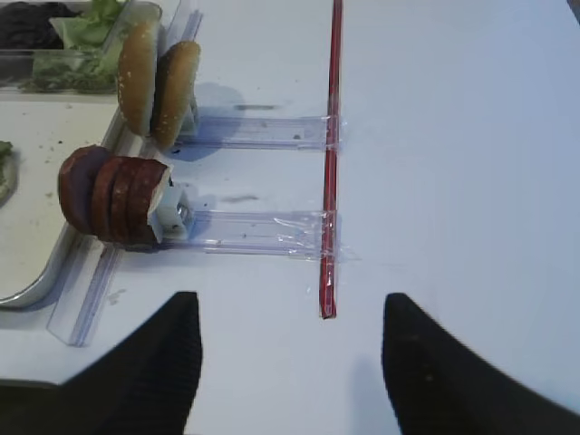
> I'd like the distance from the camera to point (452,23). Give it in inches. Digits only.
19.8
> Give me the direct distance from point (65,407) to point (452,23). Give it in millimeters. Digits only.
538
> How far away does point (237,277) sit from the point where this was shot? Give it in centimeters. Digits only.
32.6
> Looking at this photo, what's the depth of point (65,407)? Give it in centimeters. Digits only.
6.7
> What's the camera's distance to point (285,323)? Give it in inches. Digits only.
12.0
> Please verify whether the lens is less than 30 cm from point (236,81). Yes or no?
No.
